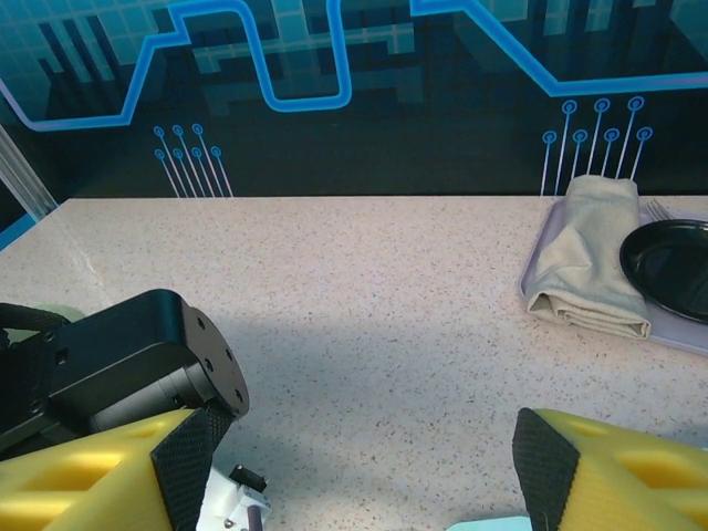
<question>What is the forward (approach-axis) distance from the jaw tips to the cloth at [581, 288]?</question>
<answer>Roughly 315 millimeters</answer>
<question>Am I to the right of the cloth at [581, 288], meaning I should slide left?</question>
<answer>No</answer>
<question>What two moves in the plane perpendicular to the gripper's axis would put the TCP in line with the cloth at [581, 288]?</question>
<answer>225 millimeters right, 137 millimeters down</answer>
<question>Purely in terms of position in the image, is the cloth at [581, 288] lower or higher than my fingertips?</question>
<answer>Higher</answer>
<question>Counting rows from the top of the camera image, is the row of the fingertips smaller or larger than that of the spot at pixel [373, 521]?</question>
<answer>Smaller</answer>
